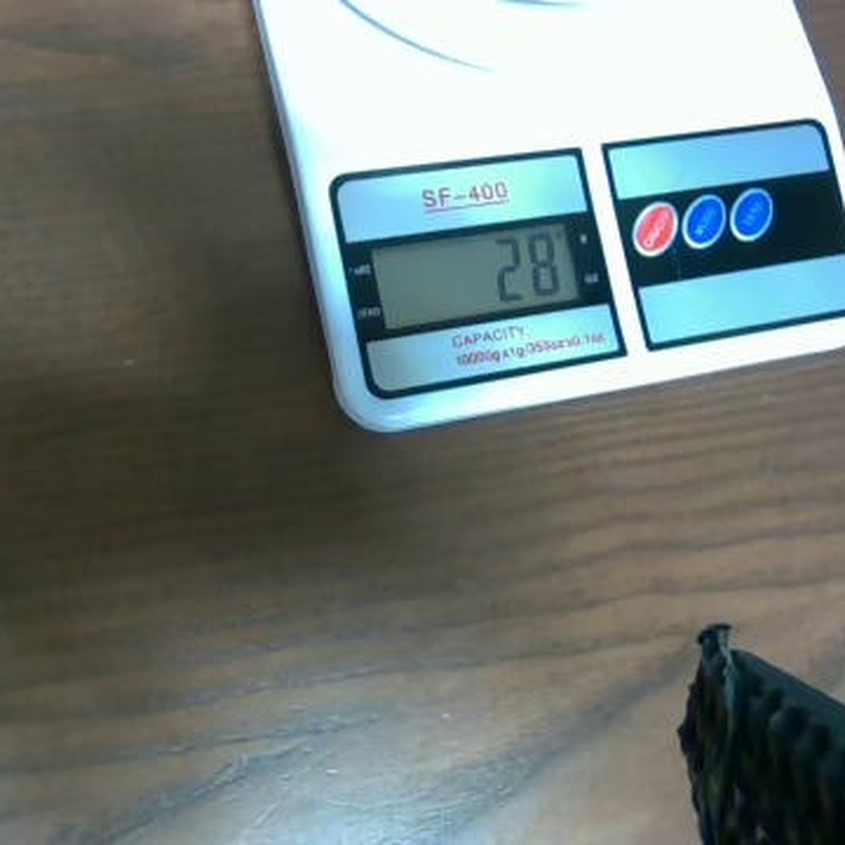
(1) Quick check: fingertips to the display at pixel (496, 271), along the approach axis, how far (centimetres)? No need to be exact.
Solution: 12 cm.
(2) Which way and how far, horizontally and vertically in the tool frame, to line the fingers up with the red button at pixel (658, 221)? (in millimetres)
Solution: Right 85 mm, then up 32 mm.
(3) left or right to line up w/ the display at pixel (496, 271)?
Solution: Right.
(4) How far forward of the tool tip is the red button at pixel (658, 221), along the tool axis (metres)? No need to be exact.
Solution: 0.13 m.
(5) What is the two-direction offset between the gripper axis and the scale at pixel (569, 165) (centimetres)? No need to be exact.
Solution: Right 6 cm, then up 5 cm.
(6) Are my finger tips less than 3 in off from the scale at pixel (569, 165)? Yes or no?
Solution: No.
